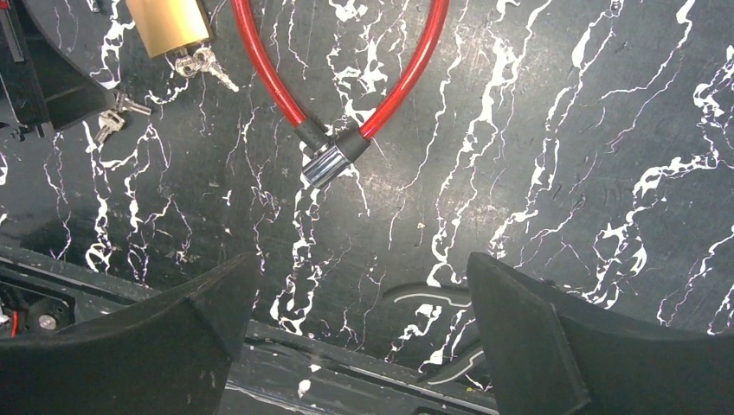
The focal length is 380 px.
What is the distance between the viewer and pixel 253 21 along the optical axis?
0.29 metres

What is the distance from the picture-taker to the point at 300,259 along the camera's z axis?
14.66 inches

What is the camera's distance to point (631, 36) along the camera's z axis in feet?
0.91

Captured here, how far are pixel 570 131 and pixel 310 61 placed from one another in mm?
221

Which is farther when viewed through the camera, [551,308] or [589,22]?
[589,22]

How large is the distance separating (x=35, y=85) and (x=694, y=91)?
469mm

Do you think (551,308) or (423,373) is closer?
(551,308)

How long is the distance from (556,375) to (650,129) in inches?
12.00

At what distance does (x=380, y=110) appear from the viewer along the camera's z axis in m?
0.30

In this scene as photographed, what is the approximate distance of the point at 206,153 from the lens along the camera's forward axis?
344 mm

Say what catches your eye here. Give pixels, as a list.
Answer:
- red cable lock (331, 151)

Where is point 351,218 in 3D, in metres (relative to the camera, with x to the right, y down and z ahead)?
(-0.015, 0.006, 0.352)

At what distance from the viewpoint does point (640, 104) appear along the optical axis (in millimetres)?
294

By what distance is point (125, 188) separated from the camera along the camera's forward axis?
1.195 feet

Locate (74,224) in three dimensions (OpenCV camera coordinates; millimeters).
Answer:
(-305, 13, 385)

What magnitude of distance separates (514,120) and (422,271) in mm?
159

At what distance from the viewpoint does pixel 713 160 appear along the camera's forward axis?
303 mm

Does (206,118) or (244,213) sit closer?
(206,118)
